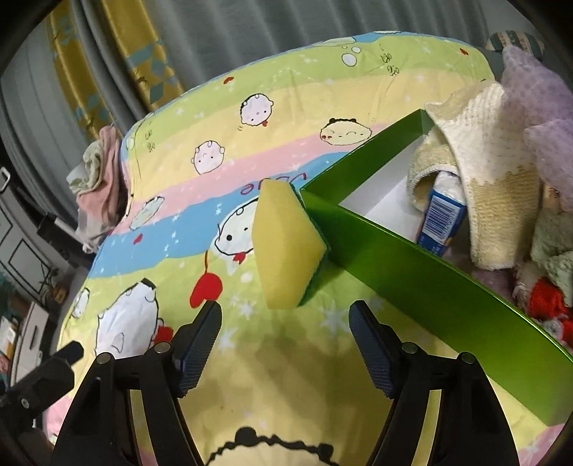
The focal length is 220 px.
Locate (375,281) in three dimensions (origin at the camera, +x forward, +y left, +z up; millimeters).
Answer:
(141, -62, -24)

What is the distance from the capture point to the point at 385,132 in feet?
0.55

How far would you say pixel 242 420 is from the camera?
0.381 ft

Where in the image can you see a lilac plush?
[537,118]

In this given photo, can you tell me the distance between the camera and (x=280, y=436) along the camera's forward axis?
0.337 feet

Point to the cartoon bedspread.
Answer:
(222, 151)

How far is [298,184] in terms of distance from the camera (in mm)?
256

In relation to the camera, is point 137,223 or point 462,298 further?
point 137,223

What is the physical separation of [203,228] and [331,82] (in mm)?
360

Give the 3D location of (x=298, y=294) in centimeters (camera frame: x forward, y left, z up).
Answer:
(15.1, -1.0, -3.4)

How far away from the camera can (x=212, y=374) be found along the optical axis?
0.15 meters

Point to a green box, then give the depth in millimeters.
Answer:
(401, 258), 98 millimeters

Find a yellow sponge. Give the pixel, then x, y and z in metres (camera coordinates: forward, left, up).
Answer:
(285, 247), at (0.131, 0.000, -0.001)

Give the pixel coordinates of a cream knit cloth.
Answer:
[484, 151]

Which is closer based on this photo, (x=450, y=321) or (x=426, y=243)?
(x=450, y=321)

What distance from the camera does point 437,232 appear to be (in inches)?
4.52

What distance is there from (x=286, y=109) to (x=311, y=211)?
0.32 meters

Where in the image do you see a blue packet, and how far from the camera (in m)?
[442,219], 0.106 m

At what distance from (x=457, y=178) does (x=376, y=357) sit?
0.11 metres

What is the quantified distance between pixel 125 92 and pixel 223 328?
40.02 inches

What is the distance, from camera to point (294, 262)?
0.13 metres

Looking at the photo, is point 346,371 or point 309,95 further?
point 309,95

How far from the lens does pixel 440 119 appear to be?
116 millimetres
